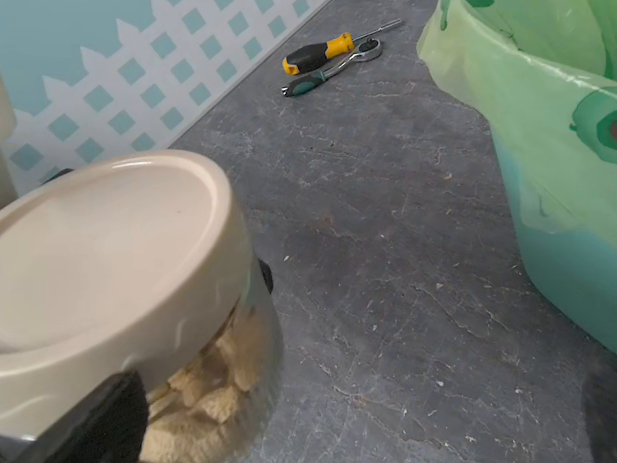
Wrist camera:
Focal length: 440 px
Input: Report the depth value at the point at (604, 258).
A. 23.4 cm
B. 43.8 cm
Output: A. 23.4 cm
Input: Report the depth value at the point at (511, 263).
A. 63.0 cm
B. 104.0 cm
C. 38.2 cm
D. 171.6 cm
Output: C. 38.2 cm
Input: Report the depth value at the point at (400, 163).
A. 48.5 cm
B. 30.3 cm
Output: A. 48.5 cm
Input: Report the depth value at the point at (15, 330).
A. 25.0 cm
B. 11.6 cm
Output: B. 11.6 cm
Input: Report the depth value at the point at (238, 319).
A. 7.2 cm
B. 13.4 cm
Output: B. 13.4 cm
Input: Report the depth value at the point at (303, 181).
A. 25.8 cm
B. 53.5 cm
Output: B. 53.5 cm
